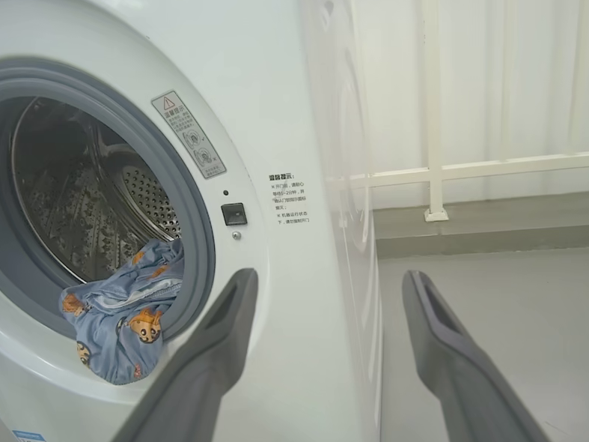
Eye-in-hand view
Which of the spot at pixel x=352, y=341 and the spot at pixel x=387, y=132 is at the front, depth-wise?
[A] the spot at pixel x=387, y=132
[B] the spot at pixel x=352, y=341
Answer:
B
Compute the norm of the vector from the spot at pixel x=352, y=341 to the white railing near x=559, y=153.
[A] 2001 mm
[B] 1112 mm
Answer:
B
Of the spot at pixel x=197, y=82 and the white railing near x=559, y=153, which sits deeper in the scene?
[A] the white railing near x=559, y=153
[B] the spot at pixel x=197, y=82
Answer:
A
